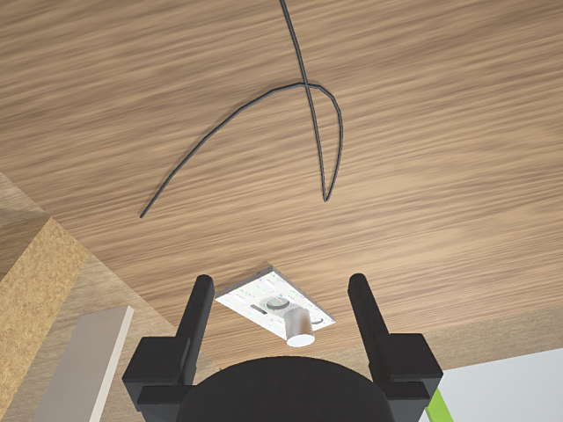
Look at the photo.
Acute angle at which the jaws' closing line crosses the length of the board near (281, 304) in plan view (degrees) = 57
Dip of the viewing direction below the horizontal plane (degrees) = 48
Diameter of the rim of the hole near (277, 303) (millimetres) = 36
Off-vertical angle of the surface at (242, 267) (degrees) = 90
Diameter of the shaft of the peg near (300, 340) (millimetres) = 43
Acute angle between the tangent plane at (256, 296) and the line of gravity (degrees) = 90
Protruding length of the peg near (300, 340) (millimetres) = 43
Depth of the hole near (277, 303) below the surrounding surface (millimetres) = 7
